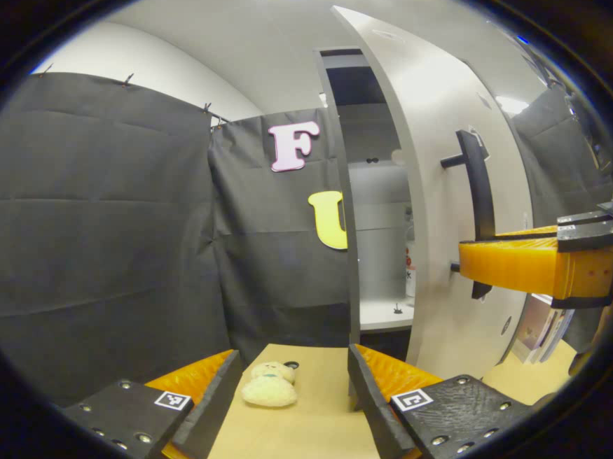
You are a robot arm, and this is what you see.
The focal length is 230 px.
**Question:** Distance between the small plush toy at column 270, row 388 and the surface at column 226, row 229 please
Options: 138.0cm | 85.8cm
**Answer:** 85.8cm

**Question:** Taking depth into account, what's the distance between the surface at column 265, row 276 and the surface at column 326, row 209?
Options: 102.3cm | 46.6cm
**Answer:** 46.6cm

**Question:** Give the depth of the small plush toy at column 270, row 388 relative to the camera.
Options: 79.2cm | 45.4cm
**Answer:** 45.4cm

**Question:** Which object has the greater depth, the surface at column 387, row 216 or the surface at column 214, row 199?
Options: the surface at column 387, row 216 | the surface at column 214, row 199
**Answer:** the surface at column 214, row 199

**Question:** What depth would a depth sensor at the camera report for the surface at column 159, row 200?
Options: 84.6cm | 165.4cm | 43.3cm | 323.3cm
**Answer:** 84.6cm

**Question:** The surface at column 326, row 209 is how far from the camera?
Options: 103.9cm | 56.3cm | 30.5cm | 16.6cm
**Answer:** 103.9cm

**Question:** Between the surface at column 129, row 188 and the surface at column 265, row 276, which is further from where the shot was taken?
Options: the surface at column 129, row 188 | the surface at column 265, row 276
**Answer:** the surface at column 265, row 276

